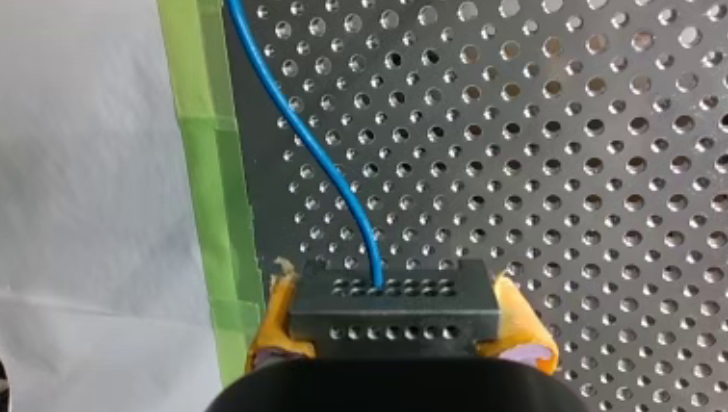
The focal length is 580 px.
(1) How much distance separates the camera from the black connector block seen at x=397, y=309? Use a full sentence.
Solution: The camera is separated from the black connector block seen at x=397, y=309 by 11.1 cm.
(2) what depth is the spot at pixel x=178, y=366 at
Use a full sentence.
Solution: The camera is separated from the spot at pixel x=178, y=366 by 44.8 cm.
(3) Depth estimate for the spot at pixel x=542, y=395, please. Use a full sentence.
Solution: The spot at pixel x=542, y=395 appears at a camera distance of 7.9 cm.
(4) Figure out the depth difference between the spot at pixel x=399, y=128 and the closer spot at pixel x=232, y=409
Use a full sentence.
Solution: How much farther the spot at pixel x=399, y=128 is than the spot at pixel x=232, y=409 from the camera: 23.8 cm.
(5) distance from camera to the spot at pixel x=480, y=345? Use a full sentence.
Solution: The camera is separated from the spot at pixel x=480, y=345 by 11.2 cm.
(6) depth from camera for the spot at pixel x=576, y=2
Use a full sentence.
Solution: The spot at pixel x=576, y=2 appears at a camera distance of 27.0 cm.
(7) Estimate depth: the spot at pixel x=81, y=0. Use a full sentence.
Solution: In this image, the depth of the spot at pixel x=81, y=0 is roughly 35.4 cm.
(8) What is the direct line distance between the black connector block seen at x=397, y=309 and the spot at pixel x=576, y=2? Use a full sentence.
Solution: The distance from the black connector block seen at x=397, y=309 to the spot at pixel x=576, y=2 is 21.7 cm.
